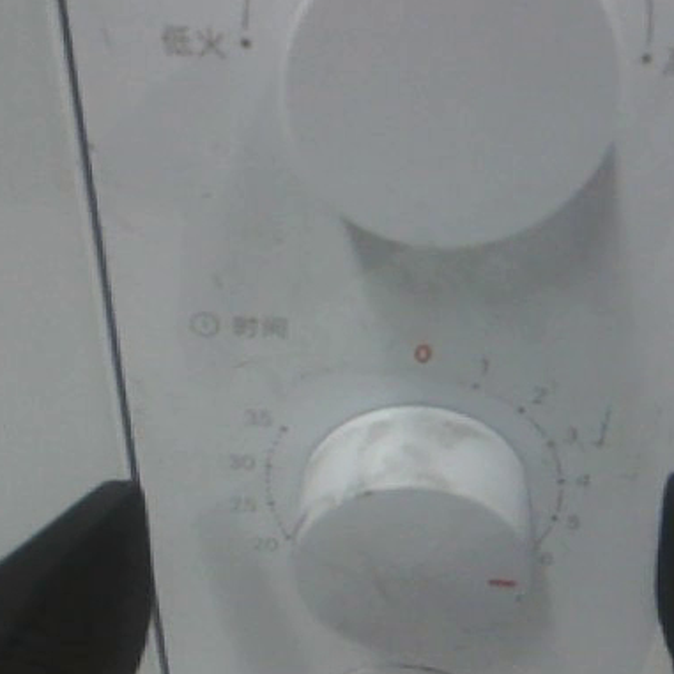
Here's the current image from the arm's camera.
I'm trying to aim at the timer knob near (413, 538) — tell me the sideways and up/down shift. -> right: 0.2 cm; down: 0.4 cm
